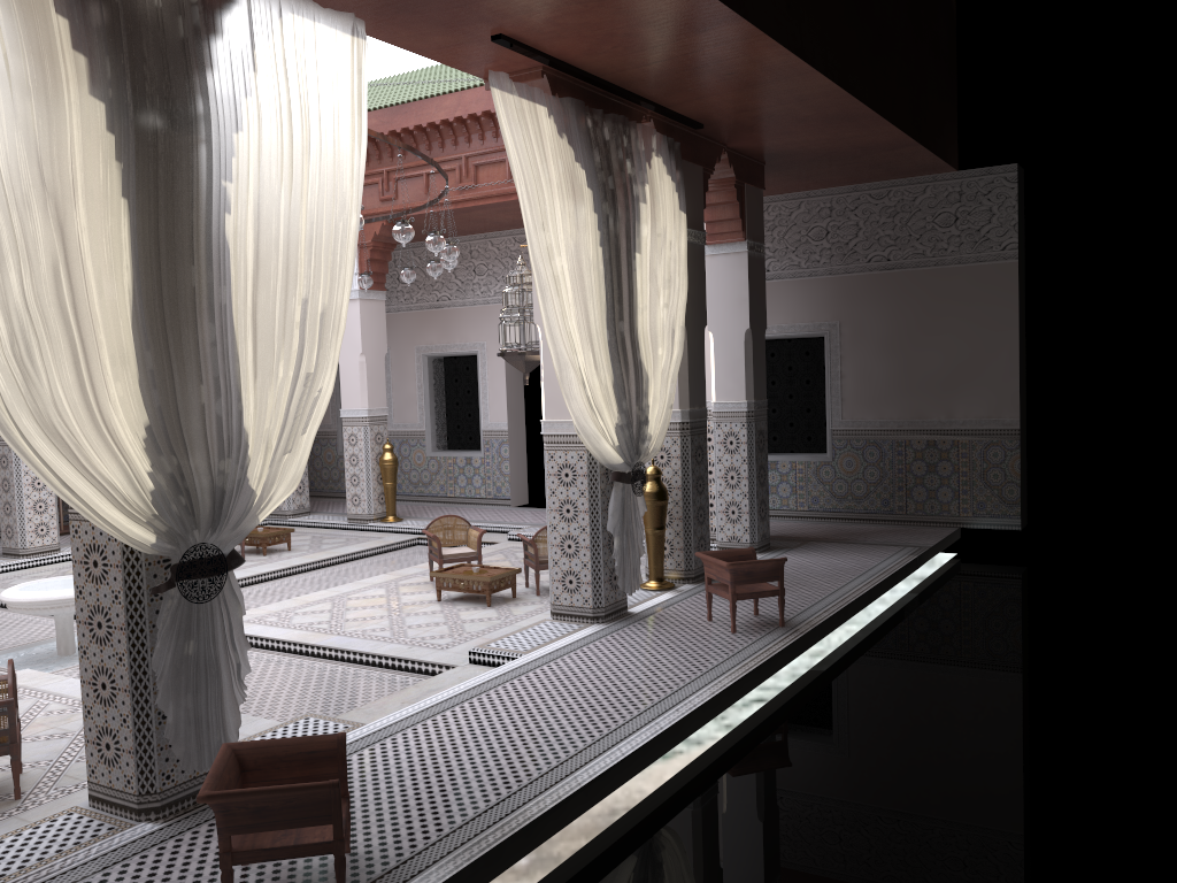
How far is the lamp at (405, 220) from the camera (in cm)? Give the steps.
Edge pixels: (398, 150), (412, 240)
True span ≈ 32.4 cm
Span in pixels = √((412 − 398)² + (240 − 150)²) = 91 px
Focal length ≈ 1020 px
Depth = focal length × true span ÷ span in pixels = 1020 × 32.4 ÷ 91 = 363.2 cm
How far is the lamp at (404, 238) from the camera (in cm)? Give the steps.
Edge pixels: (401, 219), (411, 283)
True span ≈ 32.6 cm
Span in pixels = √((411 − 401)² + (283 − 219)²) = 65 px
Depth = focal length × true span ÷ span in pixels = 1020 × 32.6 ÷ 65 = 511.6 cm
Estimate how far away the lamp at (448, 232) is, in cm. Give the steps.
Edge pixels: (448, 192), (445, 270)
True span ≈ 34.8 cm
Span in pixels = √((448 − 445)² + (270 − 192)²) = 78 px
Depth = focal length × true span ÷ span in pixels = 1020 × 34.8 ÷ 78 = 455.1 cm
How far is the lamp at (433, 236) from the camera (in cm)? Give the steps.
Edge pixels: (434, 204), (435, 280)
True span ≈ 35.8 cm
Span in pixels = √((435 − 434)² + (280 − 204)²) = 76 px
Depth = focal length × true span ÷ span in pixels = 1020 × 35.8 ÷ 76 = 480.5 cm
